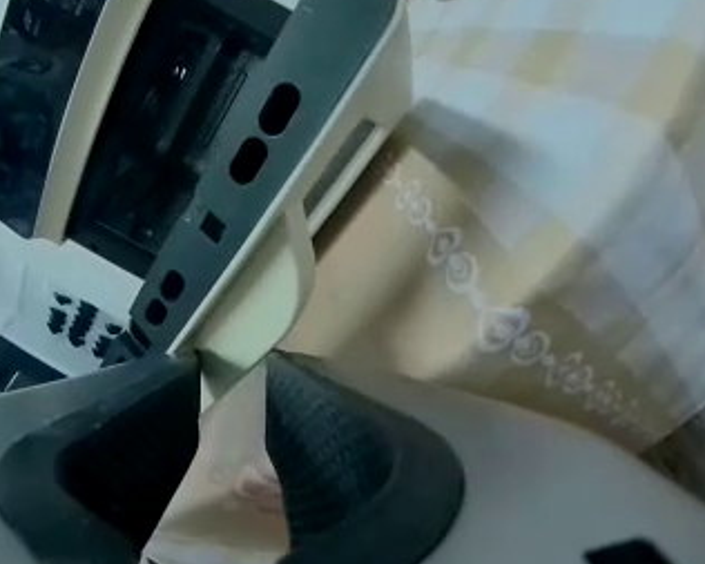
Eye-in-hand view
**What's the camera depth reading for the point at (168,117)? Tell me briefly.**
The point at (168,117) sits about 7.5 inches away.

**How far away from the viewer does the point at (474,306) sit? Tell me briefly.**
Estimated at 5.2 inches.

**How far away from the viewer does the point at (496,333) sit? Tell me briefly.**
It's roughly 4.8 inches from the lens.

